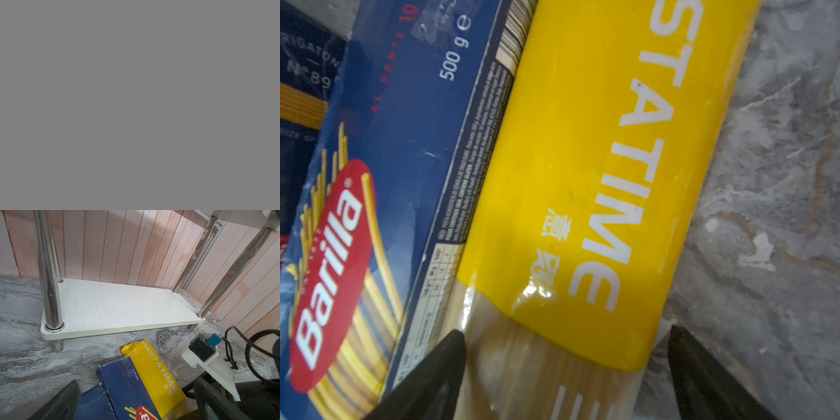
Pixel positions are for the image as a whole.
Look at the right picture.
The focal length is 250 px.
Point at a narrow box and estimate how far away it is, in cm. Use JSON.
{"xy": [398, 155], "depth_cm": 9.0}
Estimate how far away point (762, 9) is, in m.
0.10
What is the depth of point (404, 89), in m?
0.09
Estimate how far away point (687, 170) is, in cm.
8.1
